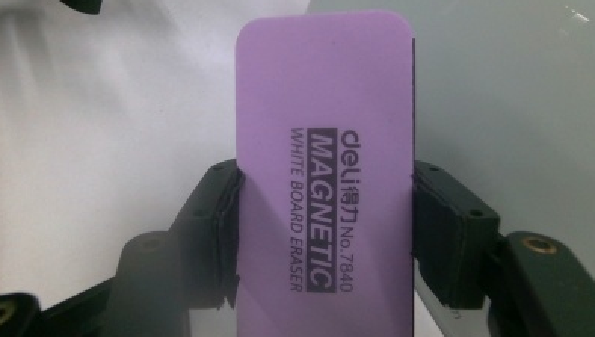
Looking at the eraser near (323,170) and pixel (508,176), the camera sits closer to the eraser near (323,170).
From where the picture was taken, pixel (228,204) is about 79 mm away.
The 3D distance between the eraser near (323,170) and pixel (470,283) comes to 42 mm.
